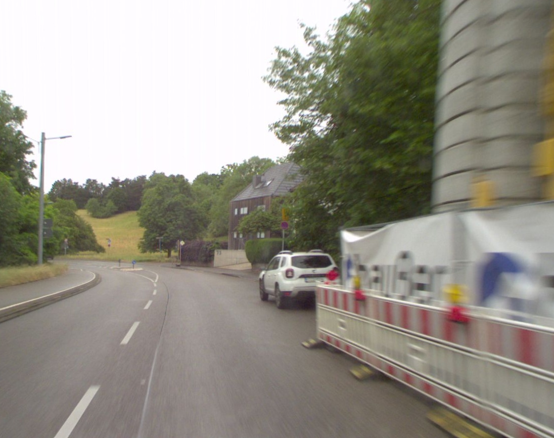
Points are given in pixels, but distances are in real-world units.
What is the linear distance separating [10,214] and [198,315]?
1793cm

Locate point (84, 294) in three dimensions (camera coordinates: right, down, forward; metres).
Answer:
(-8.04, 3.09, 19.03)

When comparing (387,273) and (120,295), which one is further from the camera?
(120,295)

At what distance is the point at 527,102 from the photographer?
17.1ft

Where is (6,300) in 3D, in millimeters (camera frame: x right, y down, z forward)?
(-8486, 2499, 13870)

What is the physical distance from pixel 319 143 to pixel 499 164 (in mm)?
14148

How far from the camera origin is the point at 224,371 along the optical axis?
638 centimetres

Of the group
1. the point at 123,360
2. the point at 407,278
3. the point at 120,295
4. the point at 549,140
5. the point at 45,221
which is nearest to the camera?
the point at 549,140

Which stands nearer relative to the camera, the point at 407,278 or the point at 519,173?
the point at 519,173

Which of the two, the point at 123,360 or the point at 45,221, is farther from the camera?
the point at 45,221

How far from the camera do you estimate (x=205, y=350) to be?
7.82m

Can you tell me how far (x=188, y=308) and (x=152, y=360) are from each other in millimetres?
7118

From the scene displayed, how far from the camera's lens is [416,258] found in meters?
5.67

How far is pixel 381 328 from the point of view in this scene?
628 centimetres

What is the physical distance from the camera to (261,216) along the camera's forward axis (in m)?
38.1

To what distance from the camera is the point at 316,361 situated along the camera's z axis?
23.8 feet

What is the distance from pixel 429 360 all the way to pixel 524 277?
1.53 m

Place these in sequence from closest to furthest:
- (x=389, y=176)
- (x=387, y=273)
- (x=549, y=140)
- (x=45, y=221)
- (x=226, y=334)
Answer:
(x=549, y=140)
(x=387, y=273)
(x=226, y=334)
(x=389, y=176)
(x=45, y=221)

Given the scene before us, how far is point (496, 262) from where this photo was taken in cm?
432

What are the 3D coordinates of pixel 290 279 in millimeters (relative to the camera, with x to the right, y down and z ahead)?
(255, 1696, 14084)

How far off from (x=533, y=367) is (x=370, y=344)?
9.05ft

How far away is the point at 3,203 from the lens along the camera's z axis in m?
24.9

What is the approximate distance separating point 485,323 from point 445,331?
536mm
